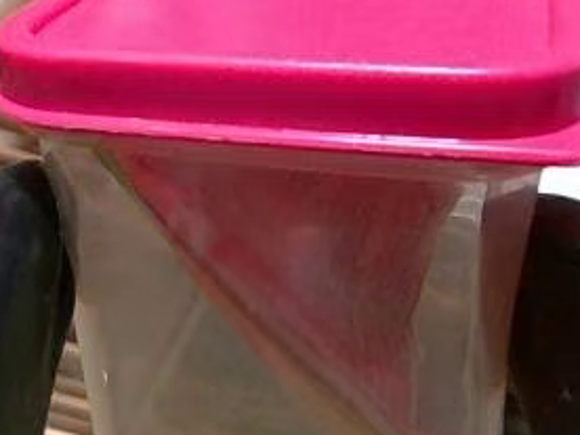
Input: Point to the pink lid. Don't guess: give n/a if it isn't shown.
Output: <303, 26>
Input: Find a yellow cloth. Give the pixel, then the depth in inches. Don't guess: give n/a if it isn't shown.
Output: n/a
